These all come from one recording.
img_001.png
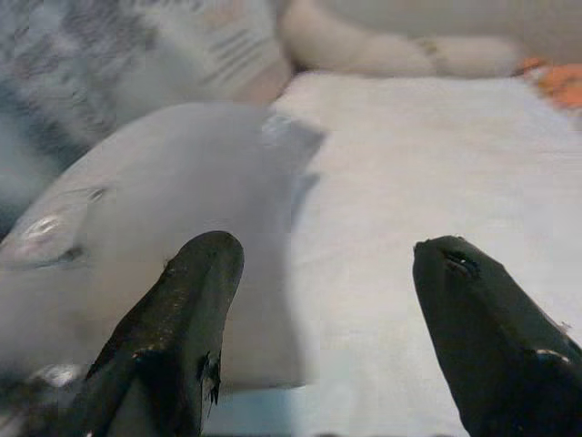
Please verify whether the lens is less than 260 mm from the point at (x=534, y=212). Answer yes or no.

No.

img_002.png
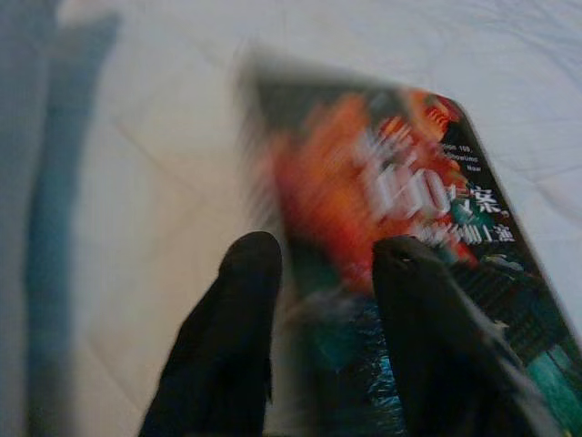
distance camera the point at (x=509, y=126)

223 mm from the camera.

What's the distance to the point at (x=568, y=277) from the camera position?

172 mm, roughly.

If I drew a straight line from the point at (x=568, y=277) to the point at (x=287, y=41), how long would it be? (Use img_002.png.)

My estimate is 222 mm.

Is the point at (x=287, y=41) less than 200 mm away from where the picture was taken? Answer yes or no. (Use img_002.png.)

No.

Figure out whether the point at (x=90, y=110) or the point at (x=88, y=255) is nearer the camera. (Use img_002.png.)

The point at (x=88, y=255), it seems.

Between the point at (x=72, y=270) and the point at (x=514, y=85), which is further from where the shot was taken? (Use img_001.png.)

The point at (x=514, y=85) is the farther one.

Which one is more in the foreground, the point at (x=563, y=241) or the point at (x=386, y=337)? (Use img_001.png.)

The nearer one is the point at (x=386, y=337).

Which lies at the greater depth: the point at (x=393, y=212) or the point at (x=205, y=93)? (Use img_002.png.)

I think the point at (x=205, y=93).

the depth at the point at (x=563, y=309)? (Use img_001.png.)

Depth: 377 mm.

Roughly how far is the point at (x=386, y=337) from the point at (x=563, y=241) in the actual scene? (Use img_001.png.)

The distance is about 299 mm.

